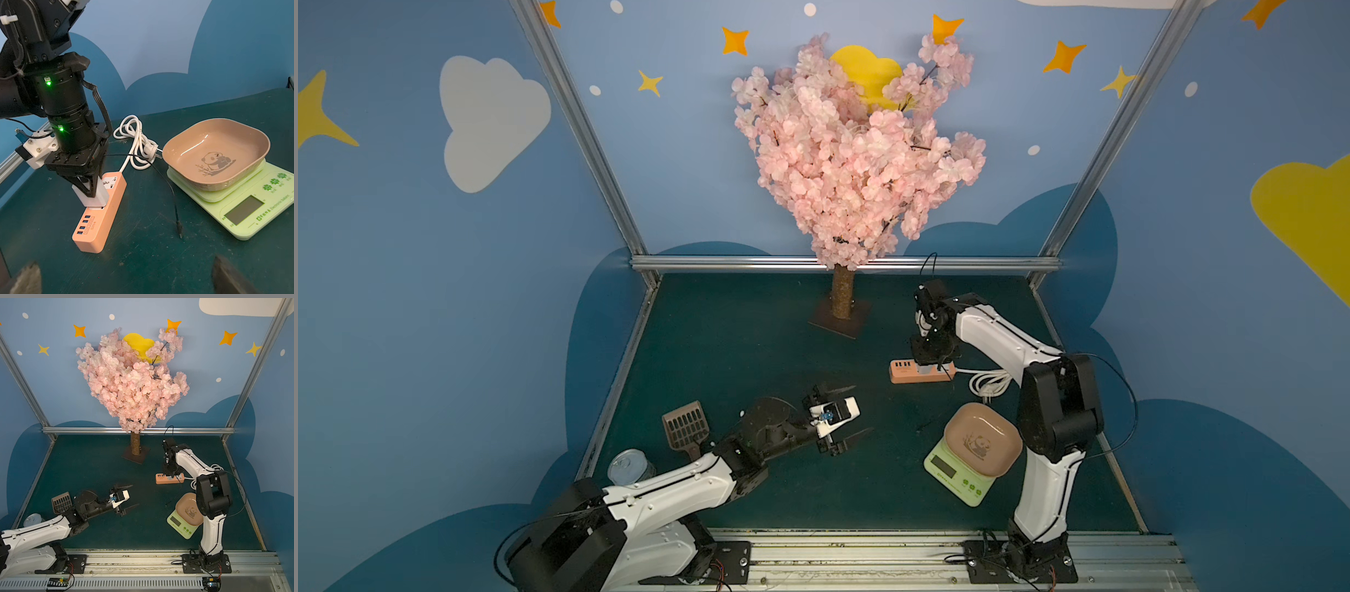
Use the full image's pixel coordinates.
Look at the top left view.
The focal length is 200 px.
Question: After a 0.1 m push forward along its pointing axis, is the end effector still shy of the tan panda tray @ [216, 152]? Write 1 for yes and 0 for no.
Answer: 1

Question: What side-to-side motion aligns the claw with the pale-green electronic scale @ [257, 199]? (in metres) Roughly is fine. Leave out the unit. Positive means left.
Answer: -0.19

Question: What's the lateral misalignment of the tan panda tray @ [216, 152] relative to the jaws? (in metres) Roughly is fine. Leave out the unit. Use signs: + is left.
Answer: -0.16

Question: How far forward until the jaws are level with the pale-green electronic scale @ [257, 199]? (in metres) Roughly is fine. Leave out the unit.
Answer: 0.16

